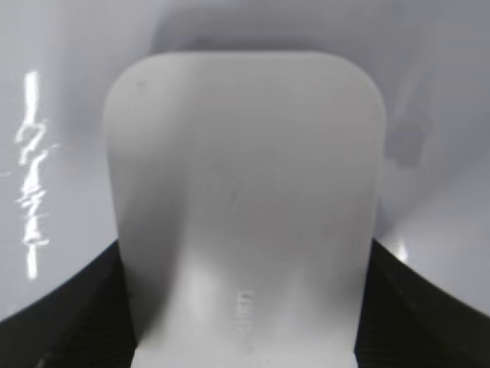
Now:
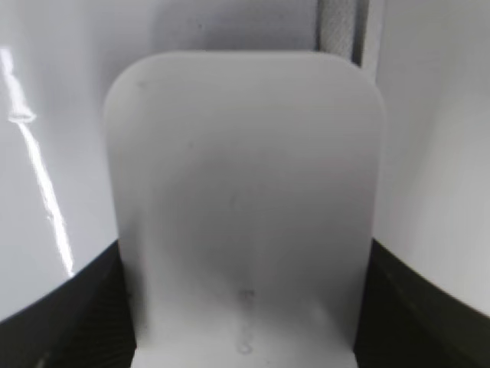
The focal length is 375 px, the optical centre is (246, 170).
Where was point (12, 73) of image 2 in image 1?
out of view
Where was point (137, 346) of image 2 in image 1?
moved
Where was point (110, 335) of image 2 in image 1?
on the gripper
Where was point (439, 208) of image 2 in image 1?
out of view
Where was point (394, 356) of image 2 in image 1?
on the gripper
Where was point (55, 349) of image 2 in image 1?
on the gripper
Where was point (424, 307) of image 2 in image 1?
on the gripper
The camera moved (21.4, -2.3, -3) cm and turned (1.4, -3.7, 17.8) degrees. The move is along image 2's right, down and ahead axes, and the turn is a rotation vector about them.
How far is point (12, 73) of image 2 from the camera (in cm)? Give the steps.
In image 1: out of view, so can't triangulate
Estimated depth ≈ 12.5 cm
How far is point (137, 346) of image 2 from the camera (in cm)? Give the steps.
In image 1: it moved, so can't triangulate
Estimated depth ≈ 10.1 cm
